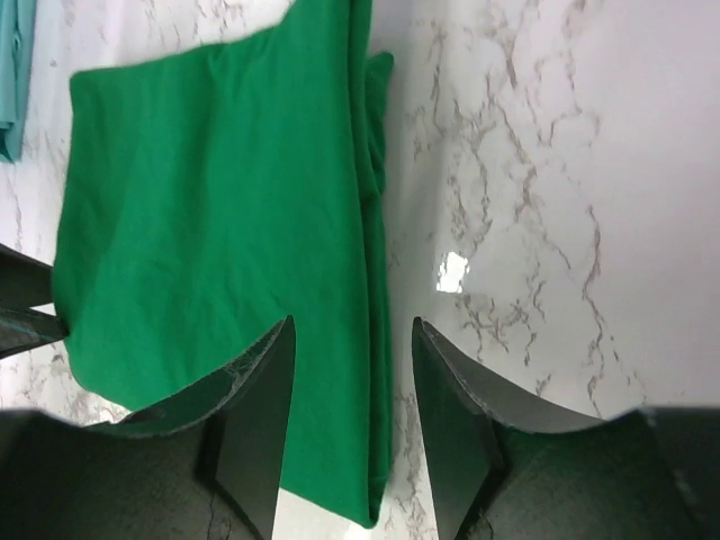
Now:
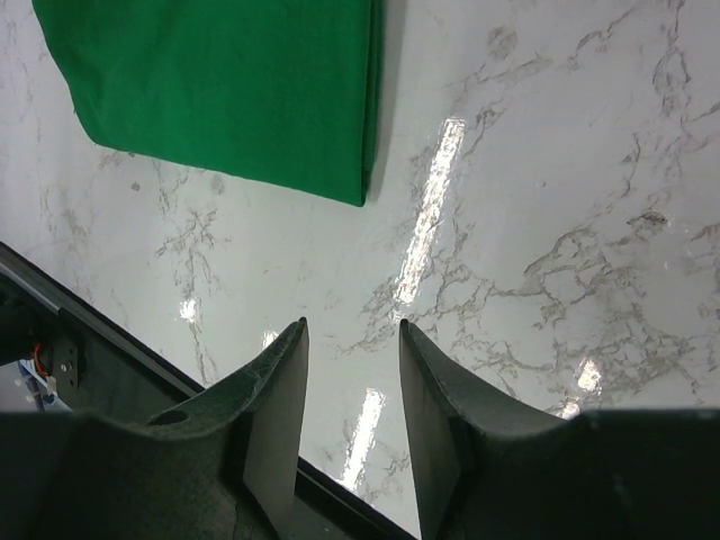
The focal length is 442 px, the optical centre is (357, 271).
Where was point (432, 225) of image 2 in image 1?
out of view
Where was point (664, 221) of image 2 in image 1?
out of view
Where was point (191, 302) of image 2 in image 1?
out of view
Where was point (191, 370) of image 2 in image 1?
out of view
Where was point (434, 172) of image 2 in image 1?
out of view
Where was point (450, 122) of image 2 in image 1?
out of view
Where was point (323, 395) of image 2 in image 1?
out of view
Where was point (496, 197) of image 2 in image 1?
out of view
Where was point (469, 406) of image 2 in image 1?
on the gripper
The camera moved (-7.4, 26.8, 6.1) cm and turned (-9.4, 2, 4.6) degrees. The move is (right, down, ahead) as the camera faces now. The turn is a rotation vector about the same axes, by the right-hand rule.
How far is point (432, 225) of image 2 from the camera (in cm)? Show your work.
Match in image 1: out of view, so can't triangulate
Depth ≈ 22.4 cm
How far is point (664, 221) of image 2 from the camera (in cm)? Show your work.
Match in image 1: out of view, so can't triangulate
Depth ≈ 17.3 cm
